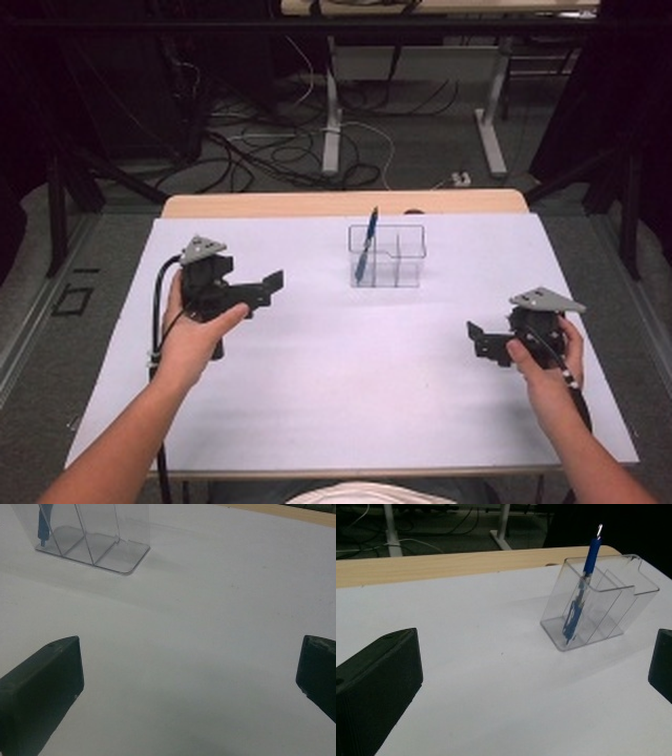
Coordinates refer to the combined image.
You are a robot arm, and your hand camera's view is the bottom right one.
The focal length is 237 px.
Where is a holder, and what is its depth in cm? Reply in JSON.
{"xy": [599, 602], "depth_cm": 25.1}
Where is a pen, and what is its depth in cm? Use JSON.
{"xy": [581, 594], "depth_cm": 25.1}
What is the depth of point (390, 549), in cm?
142.5
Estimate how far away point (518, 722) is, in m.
0.233
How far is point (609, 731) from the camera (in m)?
0.248
